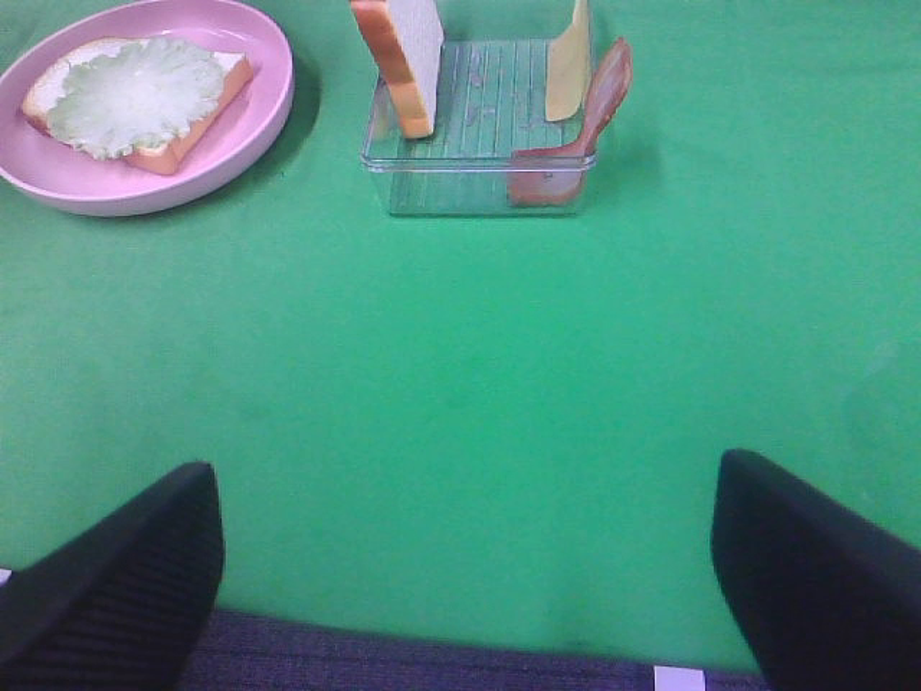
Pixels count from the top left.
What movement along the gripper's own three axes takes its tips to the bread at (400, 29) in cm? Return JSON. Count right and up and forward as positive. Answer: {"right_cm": -2.7, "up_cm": 8.0, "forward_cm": 35.1}
